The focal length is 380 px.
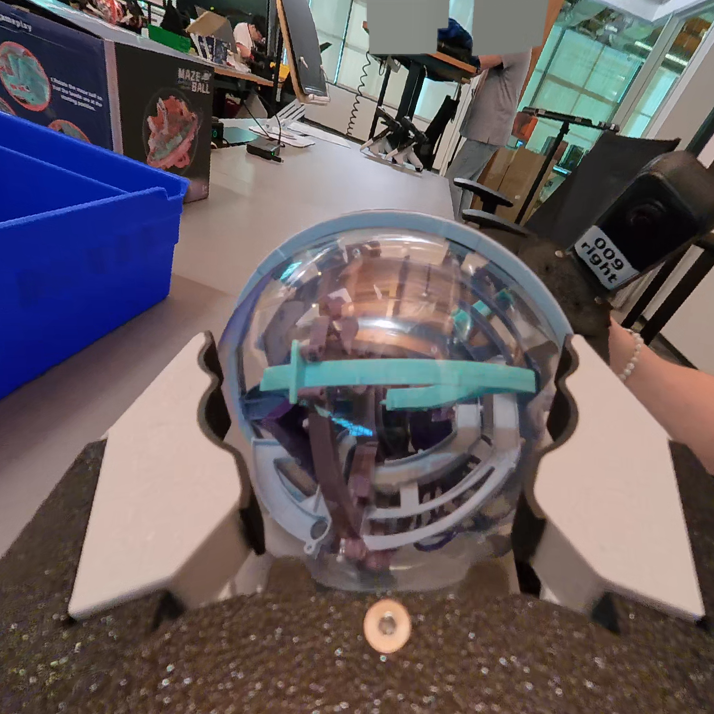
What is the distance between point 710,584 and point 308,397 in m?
0.103

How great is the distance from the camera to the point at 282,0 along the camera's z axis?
0.997 metres

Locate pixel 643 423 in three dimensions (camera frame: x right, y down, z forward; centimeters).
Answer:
(6.7, 1.6, 8.2)

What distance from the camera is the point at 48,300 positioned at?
0.235 meters

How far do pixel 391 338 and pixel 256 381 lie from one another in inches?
2.00

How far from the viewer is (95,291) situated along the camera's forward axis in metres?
0.268

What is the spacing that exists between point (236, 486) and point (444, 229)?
10.4 centimetres

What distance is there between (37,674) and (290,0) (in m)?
1.406

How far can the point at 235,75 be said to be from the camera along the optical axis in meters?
3.135

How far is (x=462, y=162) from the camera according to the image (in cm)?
308.8

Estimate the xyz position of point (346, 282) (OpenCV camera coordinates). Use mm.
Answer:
(-2, -26, 134)

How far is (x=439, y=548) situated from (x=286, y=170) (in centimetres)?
93.2

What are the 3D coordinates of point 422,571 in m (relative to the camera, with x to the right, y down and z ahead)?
(0.024, 0.076, 0.131)

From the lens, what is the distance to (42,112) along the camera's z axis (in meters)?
0.423

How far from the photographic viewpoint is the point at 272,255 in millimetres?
143

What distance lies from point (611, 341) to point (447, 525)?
255 mm

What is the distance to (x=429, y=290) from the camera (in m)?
0.131

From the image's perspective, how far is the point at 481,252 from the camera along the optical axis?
0.428ft
